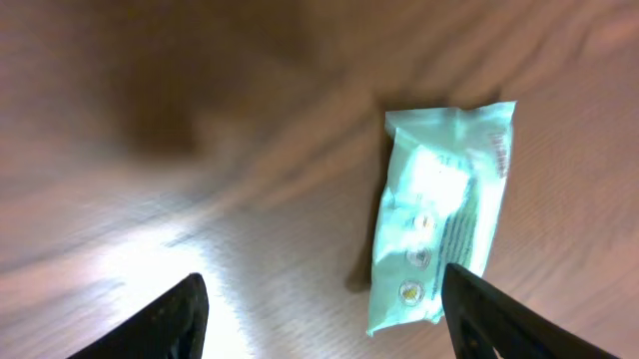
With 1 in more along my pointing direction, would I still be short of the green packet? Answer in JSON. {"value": true}
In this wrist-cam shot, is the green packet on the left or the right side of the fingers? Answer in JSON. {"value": "right"}
